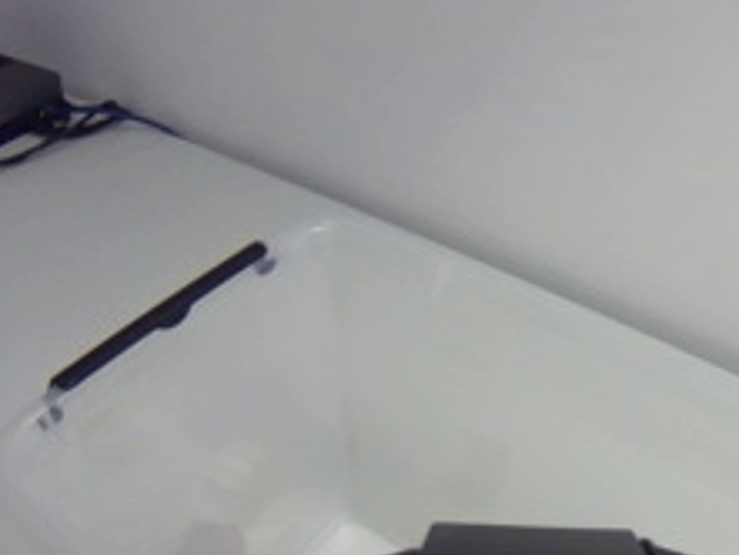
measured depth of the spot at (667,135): 0.48 m.
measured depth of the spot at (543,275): 0.60 m.
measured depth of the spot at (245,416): 0.33 m.
